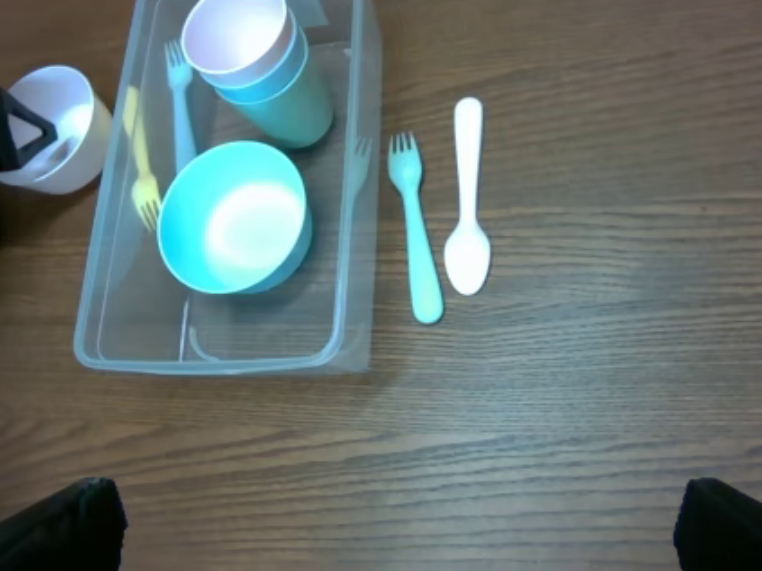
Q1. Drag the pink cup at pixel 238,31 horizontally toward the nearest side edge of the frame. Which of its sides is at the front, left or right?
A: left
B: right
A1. A

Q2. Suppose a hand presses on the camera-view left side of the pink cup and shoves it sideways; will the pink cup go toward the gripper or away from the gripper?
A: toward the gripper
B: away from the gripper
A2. A

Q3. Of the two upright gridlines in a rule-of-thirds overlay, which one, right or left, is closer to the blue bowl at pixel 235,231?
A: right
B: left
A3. B

